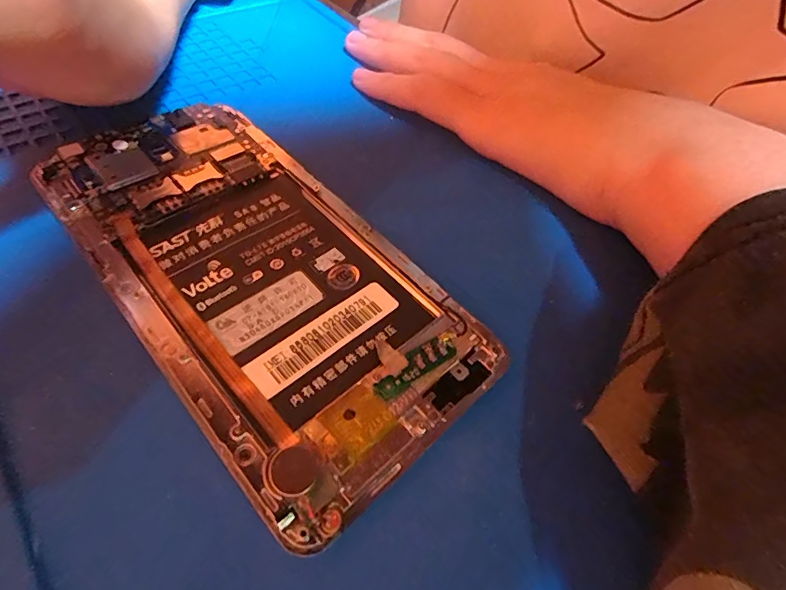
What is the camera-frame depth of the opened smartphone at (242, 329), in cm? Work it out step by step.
Opposite edges: (69, 142), (394, 479)
Real size across the line of sight ≈ 13.2 cm
Size in pixels = √((394 − 69)² + (479 − 142)²) = 468 px
Focal length ≈ 450 px
Depth = focal length × real size / size in pixels = 450 × 13.2 / 468 = 12.7 cm
